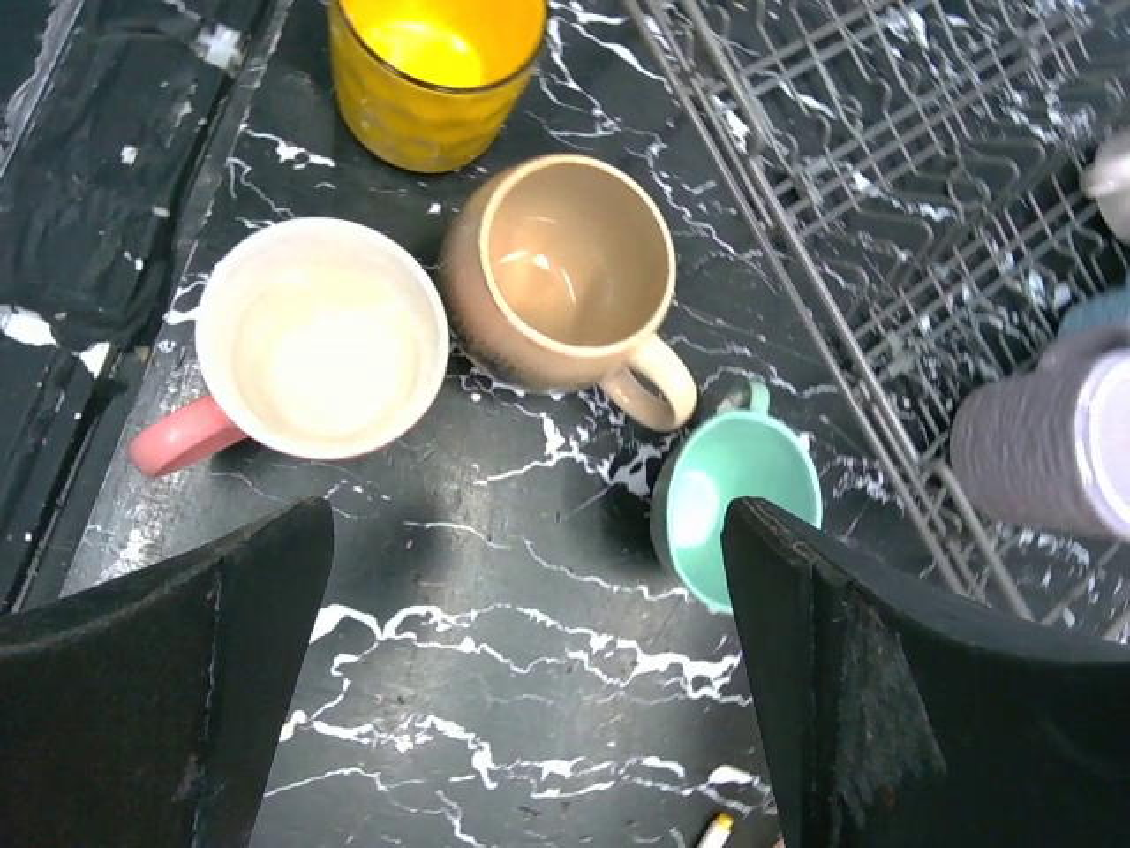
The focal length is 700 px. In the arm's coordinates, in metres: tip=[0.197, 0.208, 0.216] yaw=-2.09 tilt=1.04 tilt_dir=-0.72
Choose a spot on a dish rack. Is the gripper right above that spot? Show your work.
Dish rack: at (901, 145)
Where the gripper would land: (409, 513)
Error right in the image ≈ 0.306 m
Error up in the image ≈ 0.236 m
Image right, in the arm's axes = (cos(yaw), sin(yaw)) = (cos(-2.09), sin(-2.09)) = (-0.496, -0.868)
Image up, in the arm's axes = (-sin(yaw), cos(yaw)) = (0.868, -0.496)
Move = error right · image right + error up · image up = 0.306 · (-0.496, -0.868) + 0.236 · (0.868, -0.496) = (0.053, -0.383) m
Target = tip + move = (0.197, 0.208) + (0.053, -0.383) = (0.250, -0.175) m
Distance to move = √(0.053² + (-0.383)²) = 0.387 m
Lined up (within 0.02 m)? 0.387 ≥ 0.02, so no
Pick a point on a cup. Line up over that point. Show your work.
Cup: at (323, 343)
Where the gripper would land: (409, 513)
Error right in the image ≈ -0.042 m
Error up in the image ≈ 0.064 m
Image right, in the arm's axes = (cos(yaw), sin(yaw)) = (cos(-2.09), sin(-2.09)) = (-0.496, -0.868)
Image up, in the arm's axes = (-sin(yaw), cos(yaw)) = (0.868, -0.496)
Move = error right · image right + error up · image up = -0.042 · (-0.496, -0.868) + 0.064 · (0.868, -0.496) = (0.076, 0.005) m
Target = tip + move = (0.197, 0.208) + (0.076, 0.005) = (0.273, 0.213) m
Distance to move = √(0.076² + 0.005²) = 0.076 m
Lined up to begin with (within 0.02 m)? 0.076 ≥ 0.02, so no
